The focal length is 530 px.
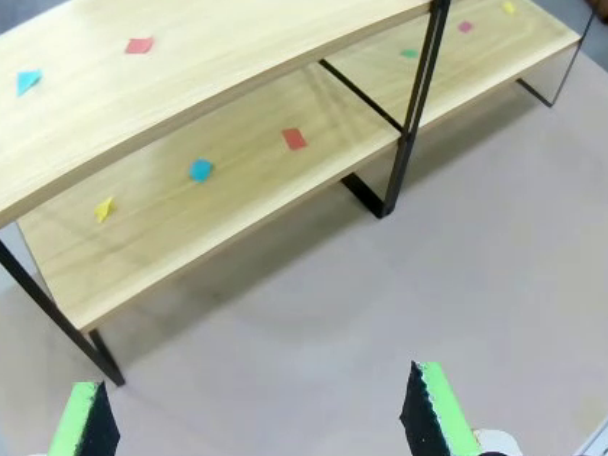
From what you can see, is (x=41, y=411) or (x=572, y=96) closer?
(x=41, y=411)

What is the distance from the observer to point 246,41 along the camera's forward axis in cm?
37.7

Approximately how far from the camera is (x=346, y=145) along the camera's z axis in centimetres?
56.2

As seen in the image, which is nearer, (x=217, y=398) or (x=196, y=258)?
(x=196, y=258)

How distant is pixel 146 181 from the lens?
526mm

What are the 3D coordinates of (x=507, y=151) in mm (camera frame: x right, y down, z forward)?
(321, -122, 785)

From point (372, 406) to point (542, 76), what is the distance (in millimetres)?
692

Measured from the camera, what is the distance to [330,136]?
56.8cm

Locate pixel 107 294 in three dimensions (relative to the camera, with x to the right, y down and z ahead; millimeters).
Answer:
(-178, 60, 455)

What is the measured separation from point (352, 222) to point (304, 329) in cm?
16.5

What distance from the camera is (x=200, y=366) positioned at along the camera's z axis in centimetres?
58.5

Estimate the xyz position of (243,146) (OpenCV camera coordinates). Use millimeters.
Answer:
(-63, -87, 556)

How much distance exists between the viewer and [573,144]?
806 mm

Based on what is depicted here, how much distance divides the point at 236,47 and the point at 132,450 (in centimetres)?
43.3

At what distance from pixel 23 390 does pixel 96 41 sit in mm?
425

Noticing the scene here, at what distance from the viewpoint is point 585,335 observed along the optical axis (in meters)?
0.623

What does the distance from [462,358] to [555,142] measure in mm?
425

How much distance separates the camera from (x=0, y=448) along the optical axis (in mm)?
1281

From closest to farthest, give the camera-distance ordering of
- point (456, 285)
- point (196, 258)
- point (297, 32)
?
point (297, 32) < point (196, 258) < point (456, 285)

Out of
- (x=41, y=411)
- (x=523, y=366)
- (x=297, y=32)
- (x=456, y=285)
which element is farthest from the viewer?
(x=456, y=285)

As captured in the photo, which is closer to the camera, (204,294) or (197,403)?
(197,403)

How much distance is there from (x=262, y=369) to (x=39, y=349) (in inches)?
11.00

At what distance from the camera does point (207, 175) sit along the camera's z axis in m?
0.532
